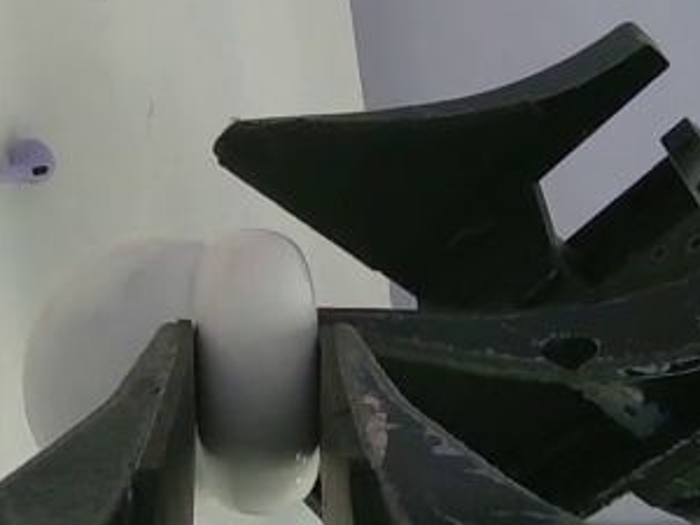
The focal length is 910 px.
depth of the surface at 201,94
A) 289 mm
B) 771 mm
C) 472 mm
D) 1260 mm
C
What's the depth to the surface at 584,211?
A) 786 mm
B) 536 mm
A
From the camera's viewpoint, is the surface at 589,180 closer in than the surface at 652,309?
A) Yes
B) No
B
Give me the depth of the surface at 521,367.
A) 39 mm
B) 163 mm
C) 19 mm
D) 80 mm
B
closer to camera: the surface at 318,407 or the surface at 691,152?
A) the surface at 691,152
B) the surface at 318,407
B
